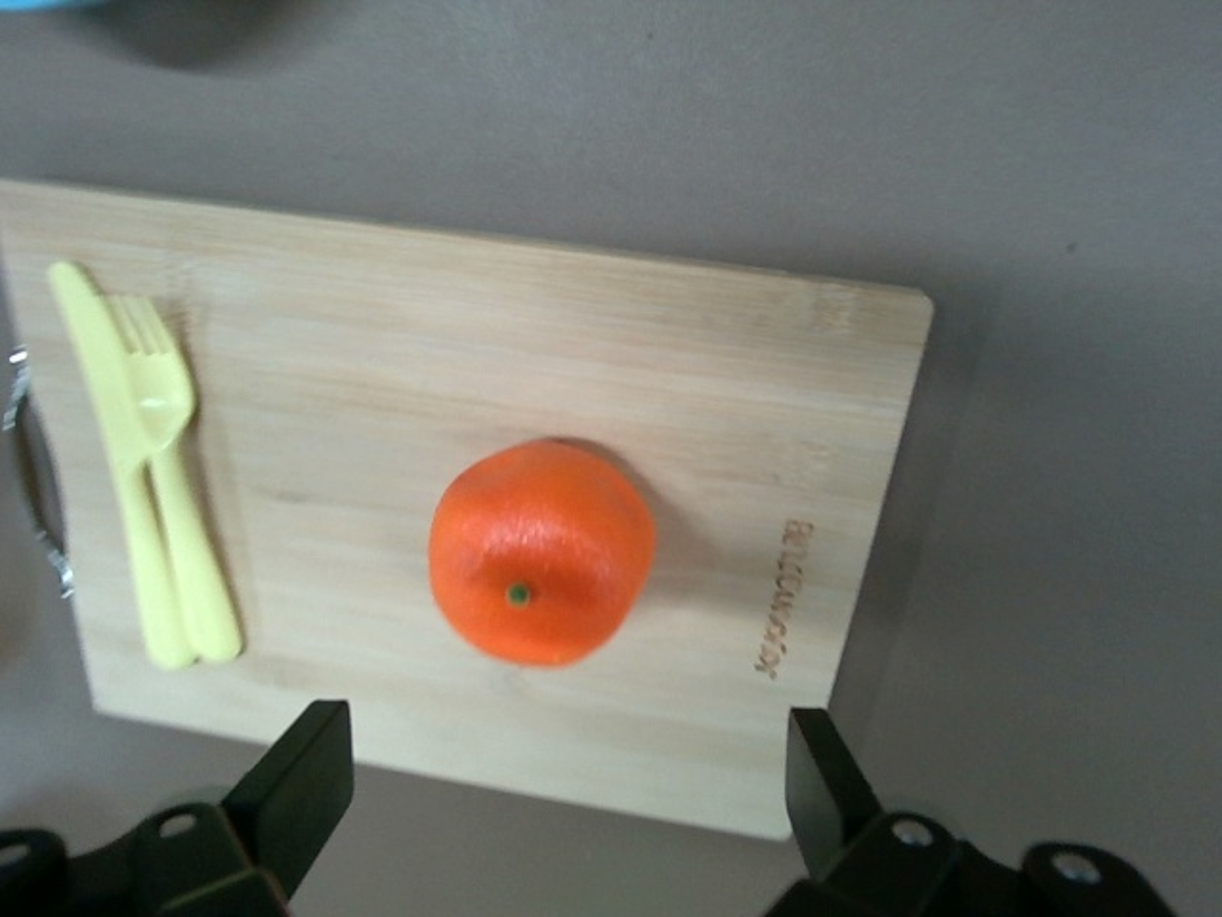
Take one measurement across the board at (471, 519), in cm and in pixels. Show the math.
Actual size ≈ 32.5 cm
Opposite edges: (55, 467), (864, 568)
Size in pixels = √((864 − 55)² + (568 − 467)²) = 815 px
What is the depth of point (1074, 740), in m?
0.305
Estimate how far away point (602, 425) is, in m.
0.265
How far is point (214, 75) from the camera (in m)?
0.249
